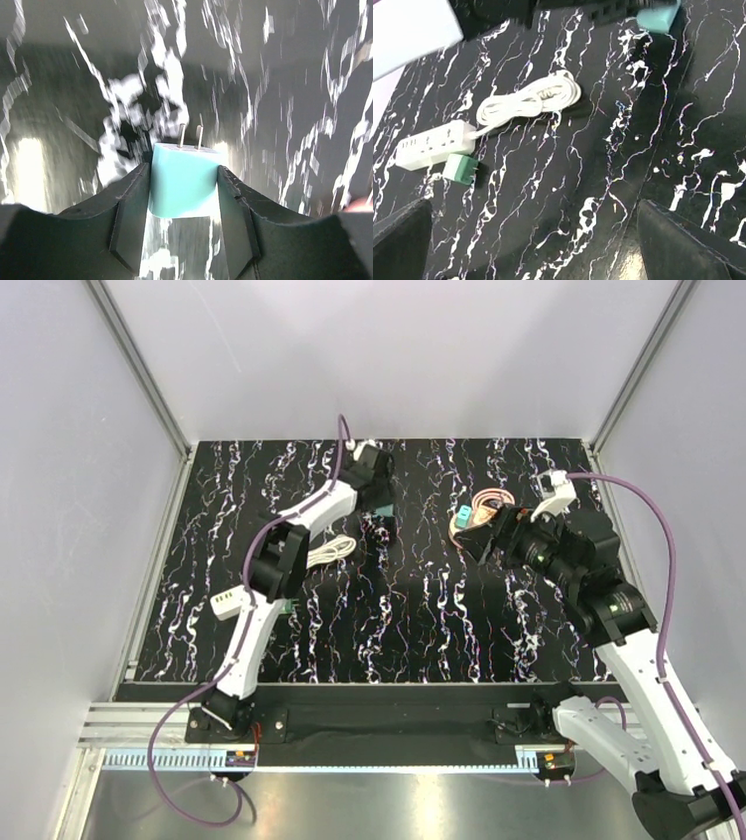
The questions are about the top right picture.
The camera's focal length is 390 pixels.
point (390, 106) depth from viewpoint (centimetres):
79.5
camera depth of the plug at pixel (661, 15) (centimetres):
49.6
Euclidean distance the plug at pixel (661, 15) to point (373, 164) (centimetres):
59.4
viewer distance to point (653, 168) (centimetres):
45.8
point (445, 93) depth (from camera) (centimetres):
71.3
viewer distance to point (590, 119) (centimetres):
52.8
additional distance point (373, 164) beyond point (509, 117) (centimetres):
17.2
point (445, 93) to point (381, 50) dist (centimetres):
39.5
